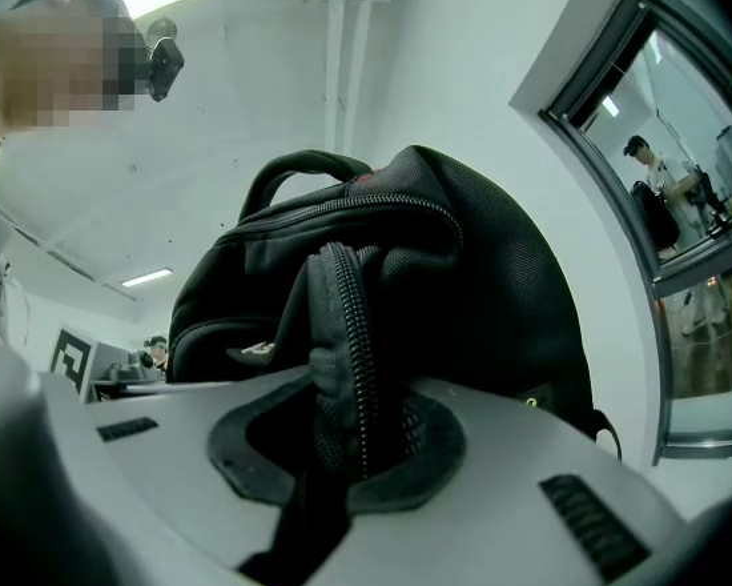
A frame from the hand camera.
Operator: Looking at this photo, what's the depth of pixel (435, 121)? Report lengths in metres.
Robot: 0.90 m
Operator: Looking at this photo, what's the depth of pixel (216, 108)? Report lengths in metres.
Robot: 1.11 m
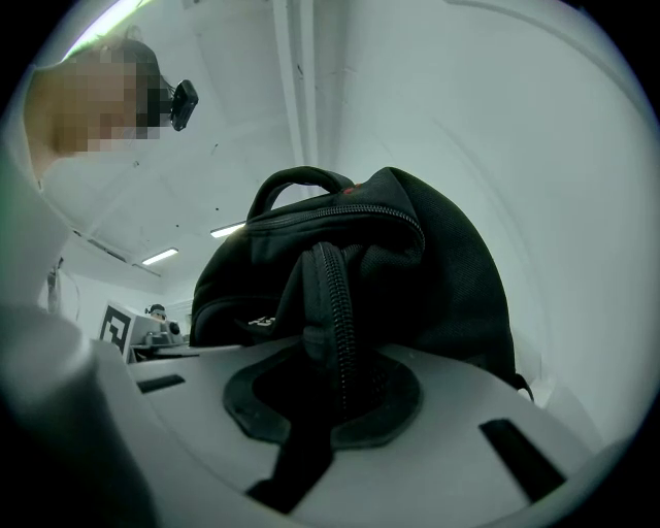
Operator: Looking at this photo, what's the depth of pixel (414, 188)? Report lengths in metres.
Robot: 0.11 m
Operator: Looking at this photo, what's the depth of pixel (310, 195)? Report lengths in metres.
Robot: 2.26 m
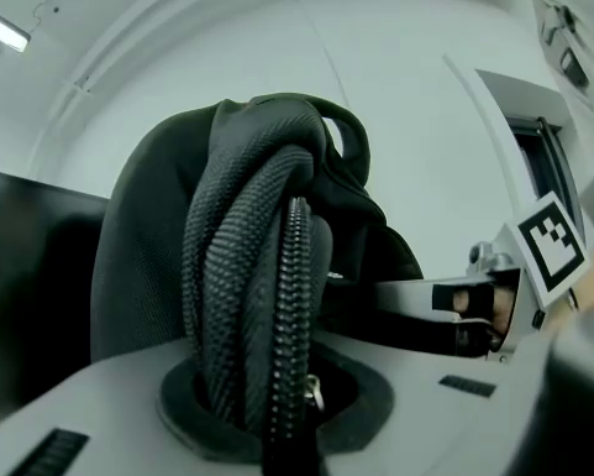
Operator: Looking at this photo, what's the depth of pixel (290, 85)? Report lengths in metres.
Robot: 0.61 m
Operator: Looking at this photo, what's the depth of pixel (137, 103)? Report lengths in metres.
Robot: 0.85 m
